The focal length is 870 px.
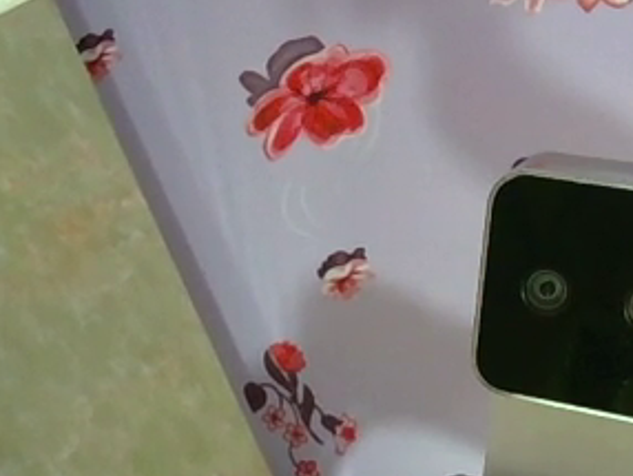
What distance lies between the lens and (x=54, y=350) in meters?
0.48

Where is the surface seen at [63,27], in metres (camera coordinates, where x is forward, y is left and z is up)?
(0.680, 0.182, 0.151)

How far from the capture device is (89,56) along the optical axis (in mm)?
757

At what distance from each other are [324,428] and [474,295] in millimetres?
164

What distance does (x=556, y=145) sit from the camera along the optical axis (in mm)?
647

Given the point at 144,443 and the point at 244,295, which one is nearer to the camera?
the point at 144,443

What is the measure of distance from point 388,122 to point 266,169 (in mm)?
105

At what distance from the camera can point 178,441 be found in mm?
541

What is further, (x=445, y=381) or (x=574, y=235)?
(x=445, y=381)

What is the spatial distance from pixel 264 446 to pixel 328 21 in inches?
13.28

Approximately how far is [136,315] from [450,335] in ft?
0.79

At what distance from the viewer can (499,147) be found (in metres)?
0.66

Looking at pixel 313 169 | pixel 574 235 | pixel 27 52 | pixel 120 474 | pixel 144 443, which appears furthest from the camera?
pixel 313 169

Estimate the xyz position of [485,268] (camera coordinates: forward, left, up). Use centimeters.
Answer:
(15.5, -3.0, -0.6)

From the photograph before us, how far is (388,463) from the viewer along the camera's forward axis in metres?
0.68

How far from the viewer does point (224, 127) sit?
724 millimetres

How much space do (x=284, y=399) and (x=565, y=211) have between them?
58.2 centimetres

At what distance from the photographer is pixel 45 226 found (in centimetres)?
53.2

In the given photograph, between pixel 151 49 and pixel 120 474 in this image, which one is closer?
pixel 120 474

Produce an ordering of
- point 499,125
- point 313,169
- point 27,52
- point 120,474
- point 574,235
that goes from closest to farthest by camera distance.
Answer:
point 574,235, point 120,474, point 27,52, point 499,125, point 313,169

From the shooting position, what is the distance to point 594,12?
64.0 centimetres

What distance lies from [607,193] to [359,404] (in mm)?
566

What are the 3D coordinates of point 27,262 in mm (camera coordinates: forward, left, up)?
(499, 157, -15)
